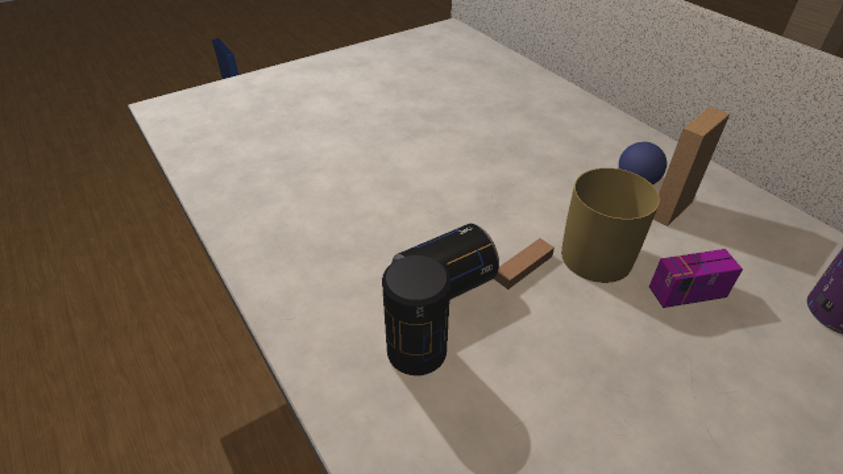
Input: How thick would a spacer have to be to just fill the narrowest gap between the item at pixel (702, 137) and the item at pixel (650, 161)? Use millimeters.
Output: 22
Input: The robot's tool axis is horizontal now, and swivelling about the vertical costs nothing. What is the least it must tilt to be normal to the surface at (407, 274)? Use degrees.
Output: 90
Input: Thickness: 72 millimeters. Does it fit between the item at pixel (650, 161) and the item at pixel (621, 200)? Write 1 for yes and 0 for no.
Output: 1
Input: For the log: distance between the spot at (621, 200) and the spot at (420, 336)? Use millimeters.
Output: 337
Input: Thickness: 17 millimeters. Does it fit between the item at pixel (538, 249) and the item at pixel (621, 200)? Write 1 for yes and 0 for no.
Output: 0
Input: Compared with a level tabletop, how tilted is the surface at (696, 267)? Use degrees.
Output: 0
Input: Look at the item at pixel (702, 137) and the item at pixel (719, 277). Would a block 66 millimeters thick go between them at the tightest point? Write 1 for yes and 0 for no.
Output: 1
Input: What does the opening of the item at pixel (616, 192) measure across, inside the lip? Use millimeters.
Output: 94
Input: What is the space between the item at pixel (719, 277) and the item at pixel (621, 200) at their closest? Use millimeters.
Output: 26
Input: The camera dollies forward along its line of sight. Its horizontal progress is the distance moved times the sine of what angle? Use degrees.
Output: 47
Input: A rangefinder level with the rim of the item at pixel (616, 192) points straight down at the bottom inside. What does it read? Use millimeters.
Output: 104
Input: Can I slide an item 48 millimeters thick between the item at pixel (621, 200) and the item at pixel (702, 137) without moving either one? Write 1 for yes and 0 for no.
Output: 1
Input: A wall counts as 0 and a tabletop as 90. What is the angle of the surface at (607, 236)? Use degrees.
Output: 1
